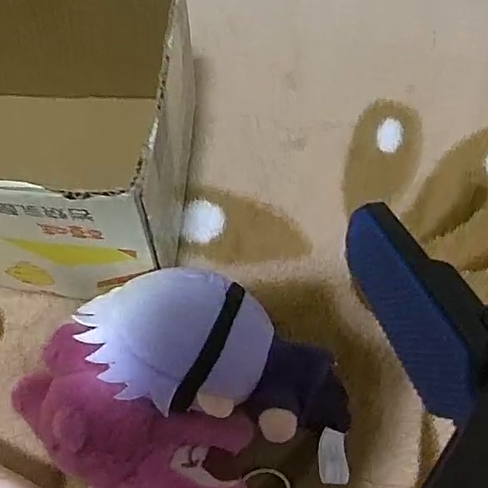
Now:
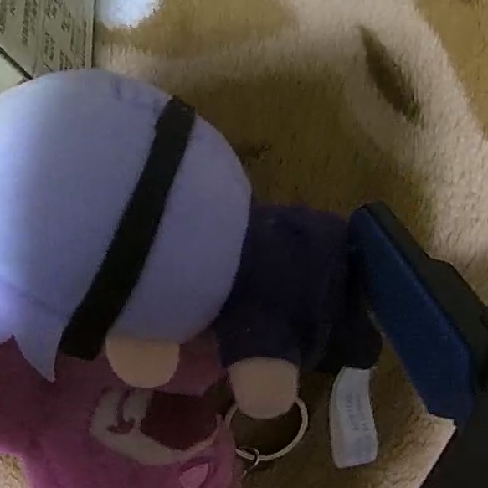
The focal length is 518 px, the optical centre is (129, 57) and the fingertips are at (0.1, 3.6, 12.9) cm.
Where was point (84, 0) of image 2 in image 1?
[176, 220]
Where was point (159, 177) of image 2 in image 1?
[228, 316]
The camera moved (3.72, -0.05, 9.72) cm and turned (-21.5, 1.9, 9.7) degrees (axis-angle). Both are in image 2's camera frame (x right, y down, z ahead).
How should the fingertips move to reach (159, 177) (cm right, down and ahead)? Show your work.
Same point in image 1: (228, 316)
Lens distortion: too large to triangulate
Estimated depth ≈ 9.0 cm
Right of the camera = (x − centre x) × depth / focal length = (159 − 129) × 9.0 / 518 = 0.5 cm
Down from the camera = (y − centre y) × depth / focal length = (177 − 57) × 9.0 / 518 = 2.1 cm
Offset = (right, down, depth) − fingertips = (0.5, 2.1, 9.0) − (0.1, 3.6, 12.9) = (0.4, -1.5, -3.9) cm
Between the fingers? no
